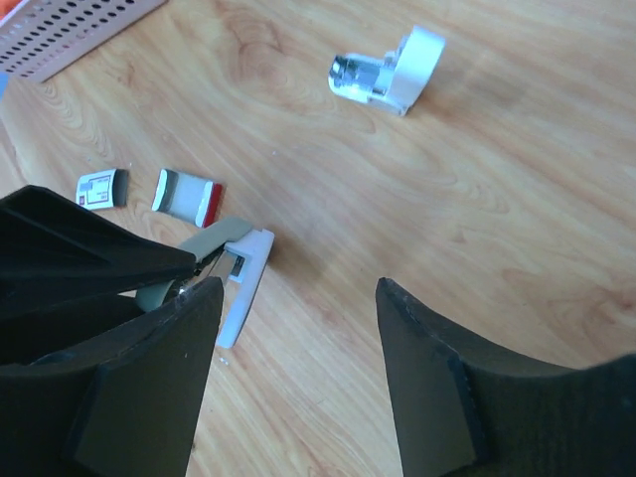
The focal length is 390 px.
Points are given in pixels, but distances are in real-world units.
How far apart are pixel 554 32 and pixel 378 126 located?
104 mm

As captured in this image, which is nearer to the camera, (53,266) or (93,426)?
(93,426)

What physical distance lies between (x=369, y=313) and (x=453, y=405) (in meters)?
0.171

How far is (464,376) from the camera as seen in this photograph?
0.064 meters

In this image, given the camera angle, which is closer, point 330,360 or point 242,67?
point 330,360

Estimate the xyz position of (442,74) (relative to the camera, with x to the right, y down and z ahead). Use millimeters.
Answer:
(76, -96, 229)

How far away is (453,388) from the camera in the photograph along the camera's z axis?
0.225 ft

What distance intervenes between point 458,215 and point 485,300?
4.9 cm

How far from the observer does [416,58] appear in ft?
0.541

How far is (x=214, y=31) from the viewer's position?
340 mm

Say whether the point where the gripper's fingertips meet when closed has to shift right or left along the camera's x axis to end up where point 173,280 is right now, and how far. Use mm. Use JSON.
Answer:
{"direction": "left", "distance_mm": 61}

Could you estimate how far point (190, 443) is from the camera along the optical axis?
0.114 m

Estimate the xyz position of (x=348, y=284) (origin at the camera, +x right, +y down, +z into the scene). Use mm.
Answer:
(21, 31, 249)

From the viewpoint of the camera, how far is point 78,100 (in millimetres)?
458

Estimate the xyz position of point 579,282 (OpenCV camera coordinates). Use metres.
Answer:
(0.127, 0.022, 0.184)

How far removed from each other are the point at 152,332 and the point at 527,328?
18.0 centimetres

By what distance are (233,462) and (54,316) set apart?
19.7cm

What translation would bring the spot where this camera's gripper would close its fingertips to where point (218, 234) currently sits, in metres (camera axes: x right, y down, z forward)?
(-0.051, -0.021, 0.081)

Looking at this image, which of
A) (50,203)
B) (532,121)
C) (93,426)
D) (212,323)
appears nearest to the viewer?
(93,426)

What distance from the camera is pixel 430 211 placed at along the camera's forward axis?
225mm

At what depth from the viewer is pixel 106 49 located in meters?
0.433

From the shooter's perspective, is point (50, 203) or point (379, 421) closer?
point (50, 203)

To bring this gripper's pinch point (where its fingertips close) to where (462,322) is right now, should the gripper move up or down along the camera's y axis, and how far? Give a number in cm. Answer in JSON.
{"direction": "down", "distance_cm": 2.8}

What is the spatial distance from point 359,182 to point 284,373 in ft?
0.460

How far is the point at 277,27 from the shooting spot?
0.301 metres

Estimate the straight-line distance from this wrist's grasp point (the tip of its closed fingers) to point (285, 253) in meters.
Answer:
0.129

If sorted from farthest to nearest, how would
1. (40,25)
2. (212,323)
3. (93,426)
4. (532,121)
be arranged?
(40,25) > (532,121) > (212,323) > (93,426)
